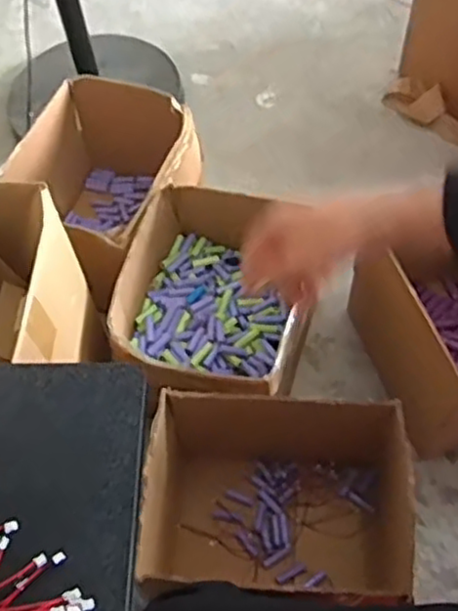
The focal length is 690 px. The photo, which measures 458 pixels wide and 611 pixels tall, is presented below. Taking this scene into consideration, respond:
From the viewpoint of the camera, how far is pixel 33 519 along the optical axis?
0.43 m

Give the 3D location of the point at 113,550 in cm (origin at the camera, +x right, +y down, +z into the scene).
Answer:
(-7.2, 15.2, 41.8)

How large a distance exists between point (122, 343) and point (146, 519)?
295mm

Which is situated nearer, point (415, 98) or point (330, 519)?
point (330, 519)

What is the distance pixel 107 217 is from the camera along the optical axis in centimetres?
161.1

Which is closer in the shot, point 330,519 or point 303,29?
point 330,519

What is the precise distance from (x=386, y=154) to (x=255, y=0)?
2.305 ft

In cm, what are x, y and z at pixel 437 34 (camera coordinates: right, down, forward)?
(48.1, -62.5, 164.2)

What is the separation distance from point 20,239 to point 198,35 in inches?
49.19

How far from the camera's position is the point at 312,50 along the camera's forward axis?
1.87 m

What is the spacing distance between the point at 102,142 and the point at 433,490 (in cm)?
104.2

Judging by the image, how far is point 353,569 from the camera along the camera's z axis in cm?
116.0

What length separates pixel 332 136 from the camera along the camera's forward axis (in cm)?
172.1

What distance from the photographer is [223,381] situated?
1.07 m

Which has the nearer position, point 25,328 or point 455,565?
point 25,328

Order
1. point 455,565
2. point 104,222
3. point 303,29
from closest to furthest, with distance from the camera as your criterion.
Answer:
point 455,565 < point 104,222 < point 303,29

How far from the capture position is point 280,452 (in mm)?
1216

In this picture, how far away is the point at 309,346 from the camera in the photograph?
1.39m

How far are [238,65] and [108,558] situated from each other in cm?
176.4

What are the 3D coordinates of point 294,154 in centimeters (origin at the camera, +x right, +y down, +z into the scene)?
(16.1, -37.0, 172.6)

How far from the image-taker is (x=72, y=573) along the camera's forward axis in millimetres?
410

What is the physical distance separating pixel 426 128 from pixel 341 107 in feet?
0.70

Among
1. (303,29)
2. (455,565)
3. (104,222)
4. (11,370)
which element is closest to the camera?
(11,370)
